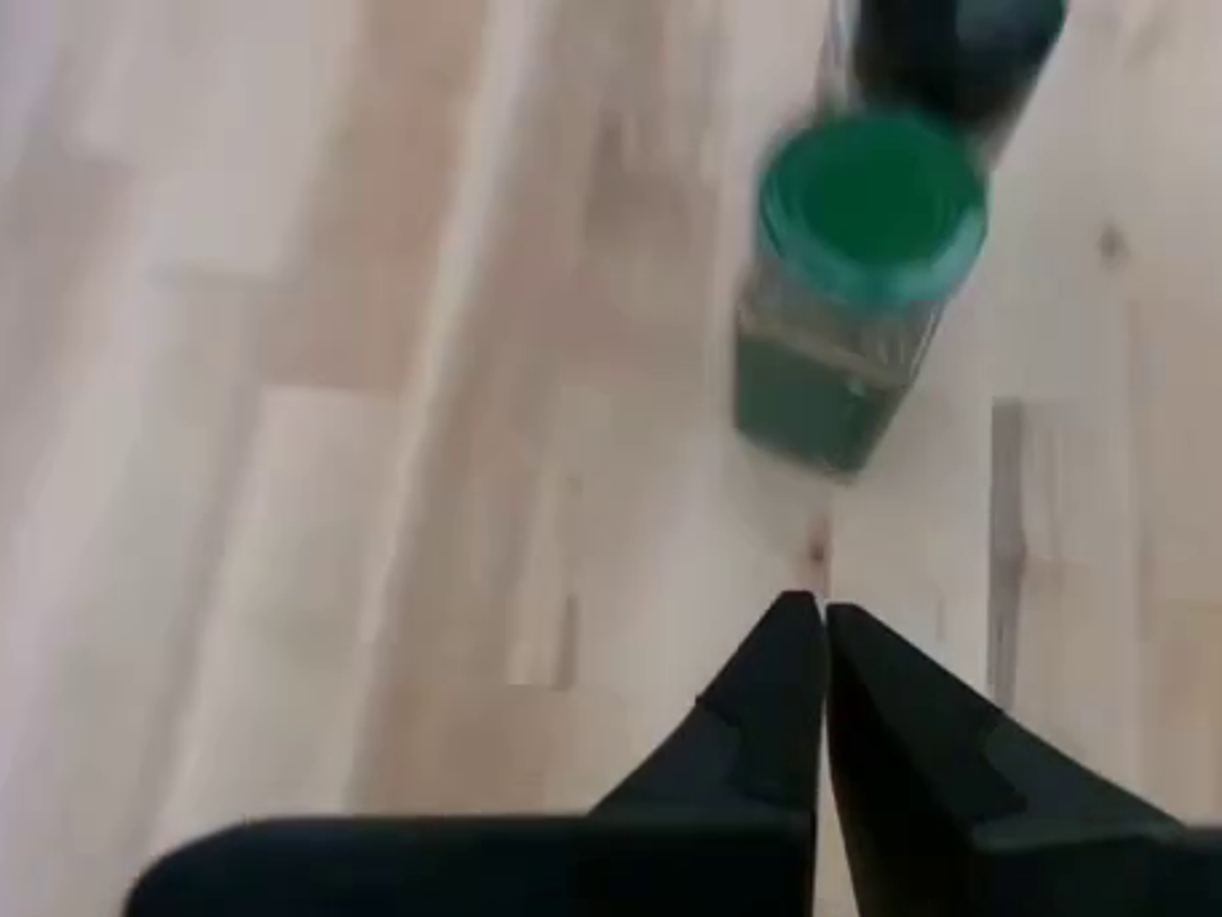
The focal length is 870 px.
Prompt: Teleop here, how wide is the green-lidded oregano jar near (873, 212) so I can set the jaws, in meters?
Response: 0.039 meters

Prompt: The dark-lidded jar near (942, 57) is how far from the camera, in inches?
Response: 6.9 inches

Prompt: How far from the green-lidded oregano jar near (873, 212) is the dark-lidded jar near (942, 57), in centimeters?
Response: 4.1 centimeters

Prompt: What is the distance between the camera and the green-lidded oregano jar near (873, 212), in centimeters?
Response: 16.3 centimeters

